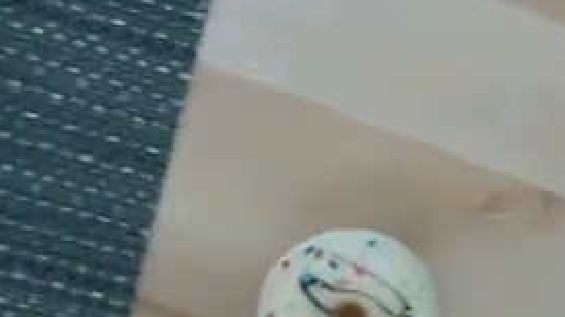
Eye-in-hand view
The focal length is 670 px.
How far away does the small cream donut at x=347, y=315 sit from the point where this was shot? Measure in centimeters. It's roughly 17.5 cm from the lens.
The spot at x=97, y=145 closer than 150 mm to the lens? nope
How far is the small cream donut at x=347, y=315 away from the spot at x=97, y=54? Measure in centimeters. The distance is about 9.3 cm.
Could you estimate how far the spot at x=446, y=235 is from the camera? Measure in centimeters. Estimated at 18.8 cm.
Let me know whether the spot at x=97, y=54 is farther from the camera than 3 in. yep
